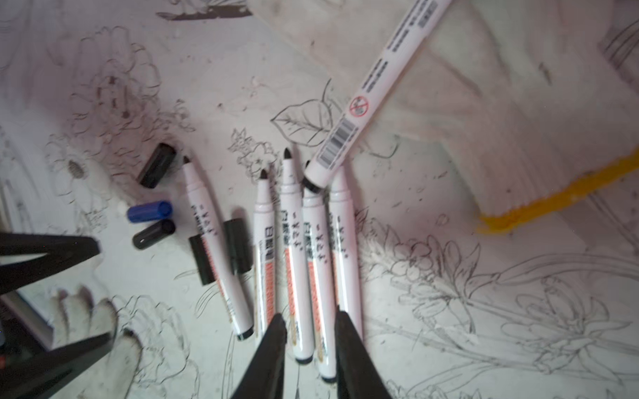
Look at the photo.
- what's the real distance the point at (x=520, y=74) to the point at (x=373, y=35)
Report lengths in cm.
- 6.7 centimeters
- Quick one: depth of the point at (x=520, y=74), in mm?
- 105 millimeters
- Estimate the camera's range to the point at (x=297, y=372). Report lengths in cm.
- 17.0 centimeters
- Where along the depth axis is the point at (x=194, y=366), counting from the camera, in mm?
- 199 millimeters
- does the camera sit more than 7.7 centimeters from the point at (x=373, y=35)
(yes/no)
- yes
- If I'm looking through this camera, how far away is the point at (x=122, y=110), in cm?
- 18.5 centimeters
